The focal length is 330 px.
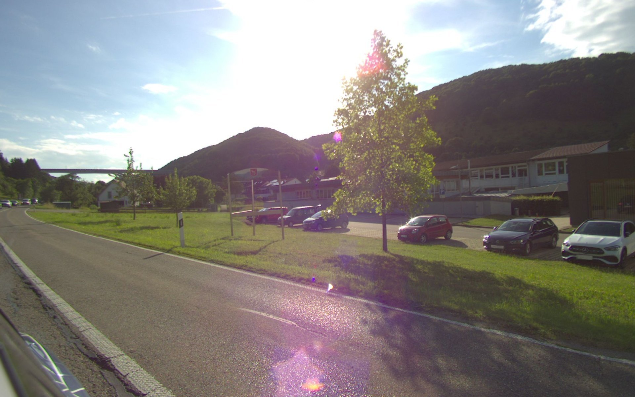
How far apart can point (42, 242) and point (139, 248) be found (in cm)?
452

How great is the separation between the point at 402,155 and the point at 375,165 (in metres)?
1.67

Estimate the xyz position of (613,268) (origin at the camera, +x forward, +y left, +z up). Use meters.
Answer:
(11.46, -10.43, -2.39)

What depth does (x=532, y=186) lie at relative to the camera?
43387mm

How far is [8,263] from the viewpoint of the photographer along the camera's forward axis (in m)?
8.14

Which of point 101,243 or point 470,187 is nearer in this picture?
point 101,243

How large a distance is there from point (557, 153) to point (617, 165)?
2390 centimetres

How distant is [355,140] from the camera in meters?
11.9

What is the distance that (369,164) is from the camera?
11.1 meters

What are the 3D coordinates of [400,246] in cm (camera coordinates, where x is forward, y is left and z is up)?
(1576, -420, -228)

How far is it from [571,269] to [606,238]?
313cm

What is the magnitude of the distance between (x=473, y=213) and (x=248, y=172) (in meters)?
25.4

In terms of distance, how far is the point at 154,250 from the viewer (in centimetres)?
1015

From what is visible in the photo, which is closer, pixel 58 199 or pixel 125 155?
pixel 125 155

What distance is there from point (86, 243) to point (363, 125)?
1087 cm

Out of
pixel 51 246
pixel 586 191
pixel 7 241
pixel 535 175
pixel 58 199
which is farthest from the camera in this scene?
pixel 58 199

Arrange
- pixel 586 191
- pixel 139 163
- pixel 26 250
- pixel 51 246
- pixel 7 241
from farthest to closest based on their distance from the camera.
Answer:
pixel 139 163
pixel 586 191
pixel 7 241
pixel 51 246
pixel 26 250

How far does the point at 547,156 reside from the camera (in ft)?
136

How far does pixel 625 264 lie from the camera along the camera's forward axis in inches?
457

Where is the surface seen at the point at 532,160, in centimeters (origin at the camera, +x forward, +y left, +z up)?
(4273, -2855, 466)

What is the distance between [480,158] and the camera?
184 ft

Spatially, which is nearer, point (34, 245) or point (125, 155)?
point (34, 245)

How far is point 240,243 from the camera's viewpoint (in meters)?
13.3
